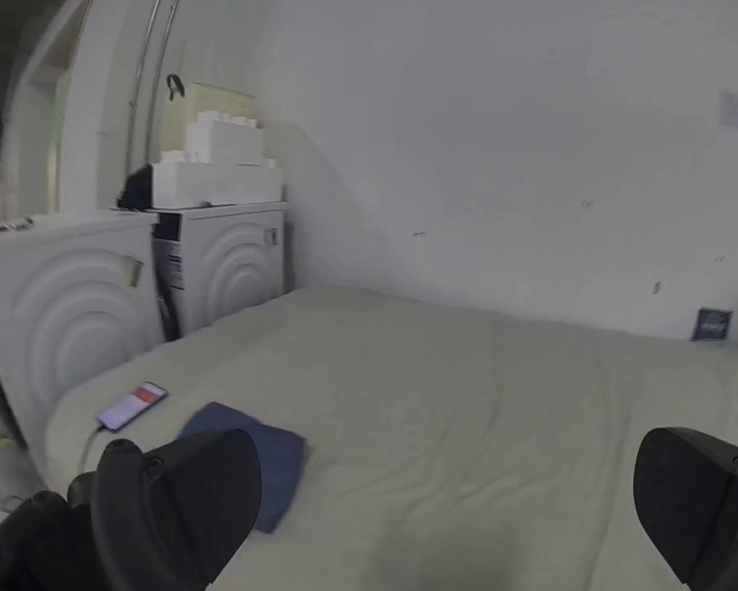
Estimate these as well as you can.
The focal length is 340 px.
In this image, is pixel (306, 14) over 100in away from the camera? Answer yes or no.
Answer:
no
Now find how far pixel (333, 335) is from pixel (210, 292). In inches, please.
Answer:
around 20.6in
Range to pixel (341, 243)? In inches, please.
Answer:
around 61.3in
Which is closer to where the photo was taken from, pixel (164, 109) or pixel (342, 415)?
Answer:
pixel (342, 415)
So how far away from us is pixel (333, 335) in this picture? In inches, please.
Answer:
around 39.3in
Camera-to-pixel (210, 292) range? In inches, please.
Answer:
around 46.7in
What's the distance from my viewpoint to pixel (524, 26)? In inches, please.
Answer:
around 38.5in
